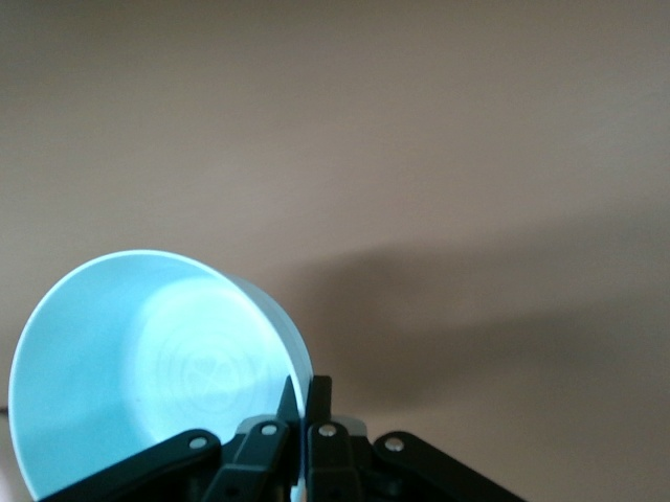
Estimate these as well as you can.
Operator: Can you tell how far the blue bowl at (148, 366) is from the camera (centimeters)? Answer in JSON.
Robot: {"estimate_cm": 18.2}
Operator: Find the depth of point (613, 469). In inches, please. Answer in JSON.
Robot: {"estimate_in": 11.4}
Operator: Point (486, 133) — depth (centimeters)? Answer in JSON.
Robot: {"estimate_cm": 28.6}
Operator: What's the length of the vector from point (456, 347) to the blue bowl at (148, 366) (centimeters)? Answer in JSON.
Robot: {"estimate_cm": 21.0}
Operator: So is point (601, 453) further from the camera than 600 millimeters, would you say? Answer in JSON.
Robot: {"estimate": false}
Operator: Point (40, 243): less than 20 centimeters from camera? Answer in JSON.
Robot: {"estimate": false}
